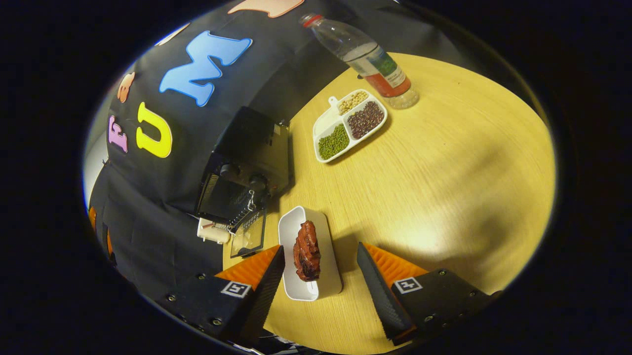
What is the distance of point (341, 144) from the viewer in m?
0.259

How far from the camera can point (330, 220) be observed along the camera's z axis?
230 millimetres

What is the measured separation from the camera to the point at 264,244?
35.2cm

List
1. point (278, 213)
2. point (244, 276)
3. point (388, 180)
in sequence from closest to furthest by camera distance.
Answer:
1. point (244, 276)
2. point (388, 180)
3. point (278, 213)

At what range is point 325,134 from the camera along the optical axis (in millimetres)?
306

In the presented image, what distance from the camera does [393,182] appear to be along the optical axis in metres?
0.178

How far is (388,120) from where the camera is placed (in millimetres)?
212

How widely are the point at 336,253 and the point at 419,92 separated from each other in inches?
12.19

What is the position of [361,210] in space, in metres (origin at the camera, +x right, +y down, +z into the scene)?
(0.057, 0.044, 0.198)

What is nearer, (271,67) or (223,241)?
(271,67)

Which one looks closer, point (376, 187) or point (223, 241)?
point (376, 187)

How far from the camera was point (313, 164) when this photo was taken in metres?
0.319

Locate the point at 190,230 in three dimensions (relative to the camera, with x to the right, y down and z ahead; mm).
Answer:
(-812, 364, 727)

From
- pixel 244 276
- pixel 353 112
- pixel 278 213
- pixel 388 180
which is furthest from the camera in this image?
pixel 278 213

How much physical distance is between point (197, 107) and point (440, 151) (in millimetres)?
719

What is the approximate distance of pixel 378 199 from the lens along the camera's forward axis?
0.607 feet

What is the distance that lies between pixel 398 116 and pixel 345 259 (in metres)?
0.245

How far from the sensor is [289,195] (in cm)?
34.9

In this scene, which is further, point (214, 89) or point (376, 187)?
point (214, 89)

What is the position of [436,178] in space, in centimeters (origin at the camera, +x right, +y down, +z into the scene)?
(12.9, -0.3, 13.7)

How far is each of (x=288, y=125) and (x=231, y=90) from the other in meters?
0.263

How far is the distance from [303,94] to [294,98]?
0.035 metres

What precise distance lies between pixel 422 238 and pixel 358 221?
88mm
